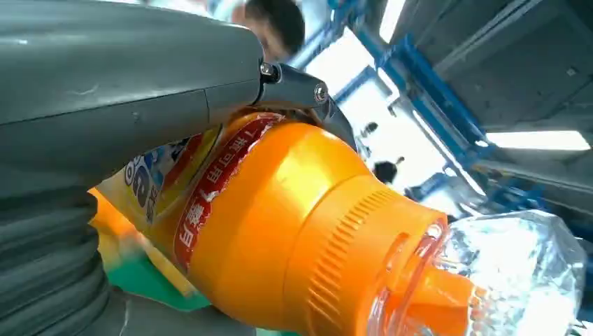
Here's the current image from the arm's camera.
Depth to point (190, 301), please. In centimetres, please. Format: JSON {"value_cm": 46.8}
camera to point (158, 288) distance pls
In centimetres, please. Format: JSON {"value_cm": 43.9}
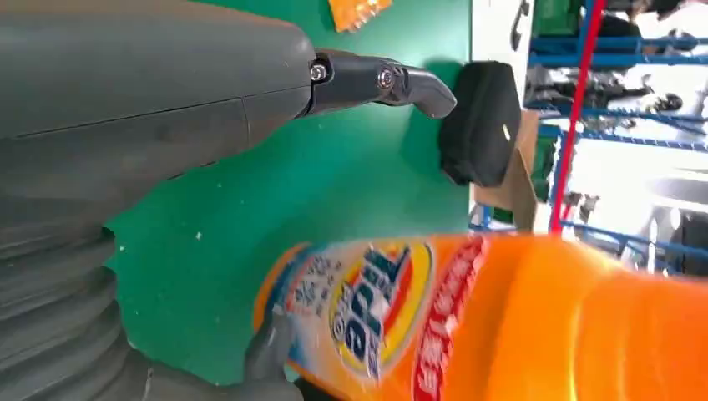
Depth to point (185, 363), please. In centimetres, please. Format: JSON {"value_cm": 33.2}
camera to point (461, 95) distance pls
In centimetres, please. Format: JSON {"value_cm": 70.8}
